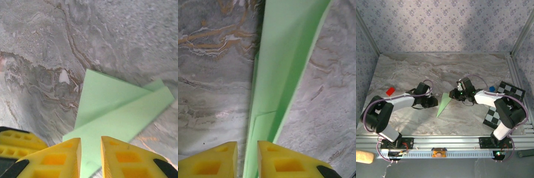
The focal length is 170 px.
Operator question: how far should I jog the arm left/right and up/down to center on the plane seen at (288, 49) in millimetres? -> For a straight-on approach to the plane seen at (288, 49), shift the end effector 33 millimeters to the right and 43 millimeters up.
How far away along the pointing direction is the plane seen at (288, 49) from the gripper fingertips in millimetres? -> The forward distance from the fingertips along the tool axis to the plane seen at (288, 49) is 61 millimeters.
